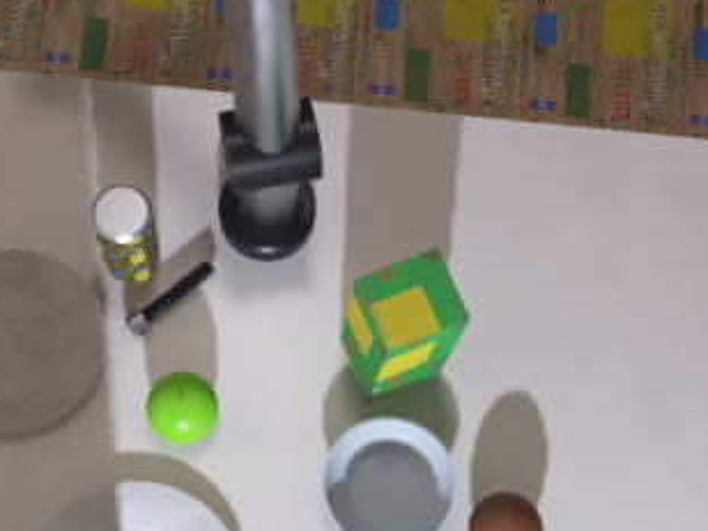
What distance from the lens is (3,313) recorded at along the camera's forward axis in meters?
1.360

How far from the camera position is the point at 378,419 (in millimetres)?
1324

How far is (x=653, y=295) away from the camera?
1416mm

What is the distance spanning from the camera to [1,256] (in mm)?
1364

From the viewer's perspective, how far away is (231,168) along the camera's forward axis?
120.1cm

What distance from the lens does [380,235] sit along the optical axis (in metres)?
1.414

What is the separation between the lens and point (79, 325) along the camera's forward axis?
135.6 centimetres

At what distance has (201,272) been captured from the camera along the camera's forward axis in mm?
1371
